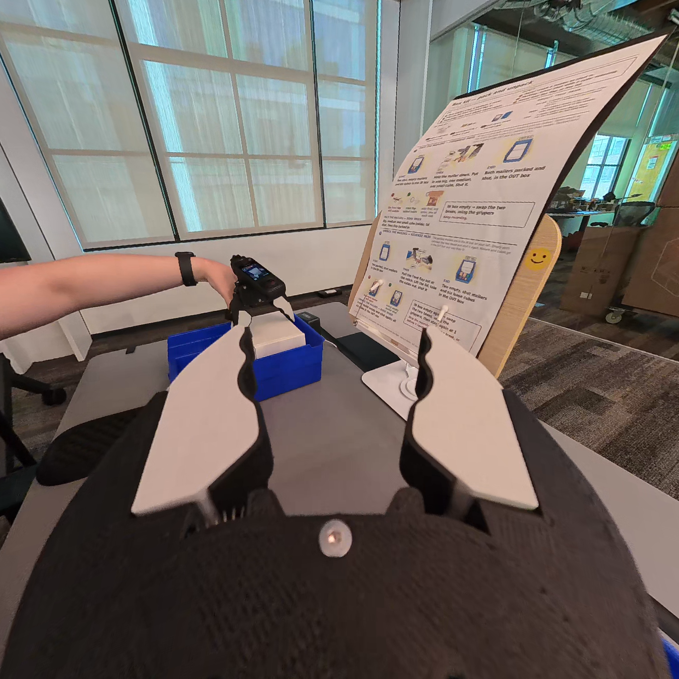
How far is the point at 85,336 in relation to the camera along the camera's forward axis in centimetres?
242.8

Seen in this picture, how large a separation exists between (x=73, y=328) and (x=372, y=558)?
3.051m

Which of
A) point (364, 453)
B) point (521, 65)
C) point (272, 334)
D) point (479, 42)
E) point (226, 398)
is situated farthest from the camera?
point (521, 65)

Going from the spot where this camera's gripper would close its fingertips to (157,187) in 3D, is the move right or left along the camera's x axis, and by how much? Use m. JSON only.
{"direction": "left", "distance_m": 1.578}

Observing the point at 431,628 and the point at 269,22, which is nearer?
the point at 431,628

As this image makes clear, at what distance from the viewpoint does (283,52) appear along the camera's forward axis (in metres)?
2.563

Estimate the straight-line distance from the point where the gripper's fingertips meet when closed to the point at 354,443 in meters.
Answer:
0.369

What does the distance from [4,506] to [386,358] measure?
77.9cm

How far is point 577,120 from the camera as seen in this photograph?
0.306 metres

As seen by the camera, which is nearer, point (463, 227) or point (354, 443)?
point (463, 227)

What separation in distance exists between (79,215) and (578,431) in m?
3.693

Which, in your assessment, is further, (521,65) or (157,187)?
(521,65)

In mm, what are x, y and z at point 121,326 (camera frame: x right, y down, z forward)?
(-2015, -116, 2632)

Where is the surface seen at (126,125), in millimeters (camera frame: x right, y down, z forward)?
(-1679, -1690, 2249)

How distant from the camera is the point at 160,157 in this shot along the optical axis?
2418mm

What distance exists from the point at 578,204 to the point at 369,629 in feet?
22.382

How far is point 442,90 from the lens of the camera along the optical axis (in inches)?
118.30

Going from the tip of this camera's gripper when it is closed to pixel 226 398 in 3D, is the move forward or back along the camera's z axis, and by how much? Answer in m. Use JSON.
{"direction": "back", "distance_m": 0.060}

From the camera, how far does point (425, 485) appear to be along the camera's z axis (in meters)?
0.070

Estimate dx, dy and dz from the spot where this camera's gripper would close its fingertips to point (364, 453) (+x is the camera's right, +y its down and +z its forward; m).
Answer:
(0.041, 0.186, 0.303)

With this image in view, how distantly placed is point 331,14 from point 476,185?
3.582 metres

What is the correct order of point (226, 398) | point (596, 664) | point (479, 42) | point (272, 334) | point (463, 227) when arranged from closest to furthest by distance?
point (596, 664), point (226, 398), point (463, 227), point (272, 334), point (479, 42)

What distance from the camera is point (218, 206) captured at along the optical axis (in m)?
2.746

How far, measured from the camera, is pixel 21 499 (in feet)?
1.698

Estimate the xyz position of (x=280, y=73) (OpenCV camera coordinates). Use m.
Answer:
(-0.542, -2.436, 2.608)

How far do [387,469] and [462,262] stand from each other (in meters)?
0.314

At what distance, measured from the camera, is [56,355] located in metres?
2.324
